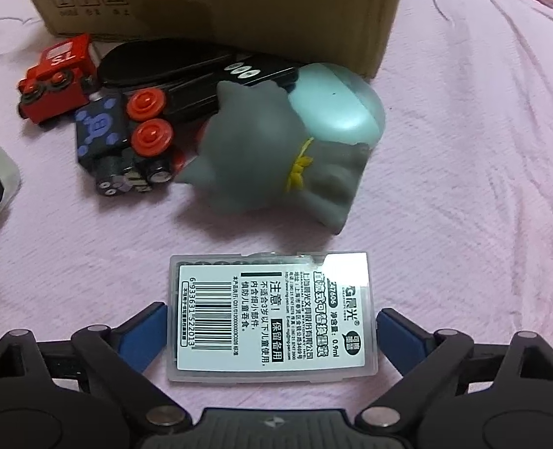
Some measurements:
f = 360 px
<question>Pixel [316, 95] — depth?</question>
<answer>Approximately 168 millimetres</answer>
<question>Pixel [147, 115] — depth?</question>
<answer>Approximately 157 millimetres</answer>
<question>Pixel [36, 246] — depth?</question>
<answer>Approximately 163 millimetres</answer>
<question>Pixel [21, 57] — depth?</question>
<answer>Approximately 214 millimetres</answer>
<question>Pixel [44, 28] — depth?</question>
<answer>Approximately 225 millimetres</answer>
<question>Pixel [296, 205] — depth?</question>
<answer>Approximately 142 millimetres</answer>
